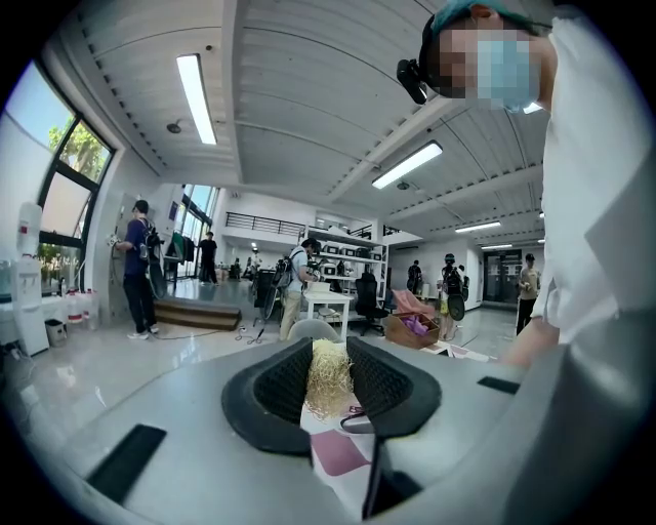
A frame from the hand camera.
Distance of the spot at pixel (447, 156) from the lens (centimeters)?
168.6 cm
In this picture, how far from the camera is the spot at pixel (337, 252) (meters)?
3.072 m
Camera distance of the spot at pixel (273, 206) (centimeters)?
533.4 cm
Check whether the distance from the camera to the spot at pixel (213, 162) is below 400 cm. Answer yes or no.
yes
